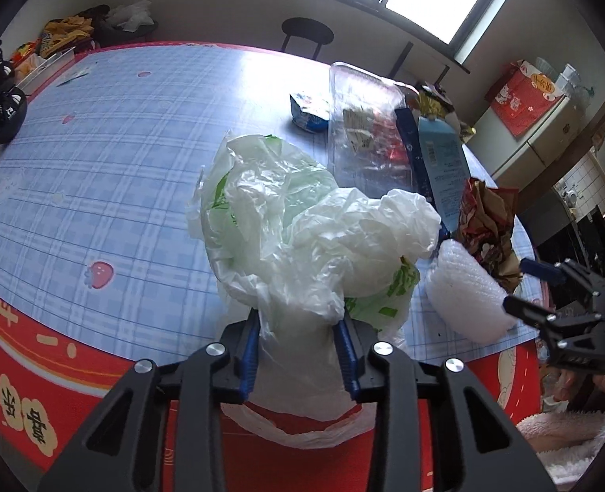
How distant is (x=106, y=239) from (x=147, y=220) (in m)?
0.044

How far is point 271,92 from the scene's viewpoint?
1.101 ft

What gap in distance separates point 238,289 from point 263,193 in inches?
1.76

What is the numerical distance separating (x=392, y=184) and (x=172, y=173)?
250 millimetres

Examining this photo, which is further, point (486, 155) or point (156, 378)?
point (486, 155)

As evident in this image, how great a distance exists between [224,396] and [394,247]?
9.2 cm

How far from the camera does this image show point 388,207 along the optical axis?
4.46 inches

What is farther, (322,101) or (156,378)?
(322,101)

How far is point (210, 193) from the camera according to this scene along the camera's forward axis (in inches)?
4.42

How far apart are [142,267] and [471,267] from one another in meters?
0.295

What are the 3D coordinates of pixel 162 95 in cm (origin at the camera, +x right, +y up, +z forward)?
(-20.8, 22.4, 26.5)

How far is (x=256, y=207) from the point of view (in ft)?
0.347

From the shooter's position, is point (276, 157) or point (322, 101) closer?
point (276, 157)

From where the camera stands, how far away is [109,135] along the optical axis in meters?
0.207

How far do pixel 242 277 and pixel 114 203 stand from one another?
0.179m

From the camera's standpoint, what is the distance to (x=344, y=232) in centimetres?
10.4

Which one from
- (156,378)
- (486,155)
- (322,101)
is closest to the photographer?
(156,378)

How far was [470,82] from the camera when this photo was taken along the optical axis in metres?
1.138

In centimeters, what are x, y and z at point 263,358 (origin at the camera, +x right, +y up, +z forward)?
(-1.8, -5.1, 10.1)

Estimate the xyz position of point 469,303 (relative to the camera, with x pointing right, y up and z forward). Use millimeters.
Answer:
(163, -56, 191)

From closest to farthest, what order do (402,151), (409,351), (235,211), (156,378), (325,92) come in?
(156,378) < (235,211) < (409,351) < (402,151) < (325,92)

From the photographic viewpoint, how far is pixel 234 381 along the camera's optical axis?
2.55 inches

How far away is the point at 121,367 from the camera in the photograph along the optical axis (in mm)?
123
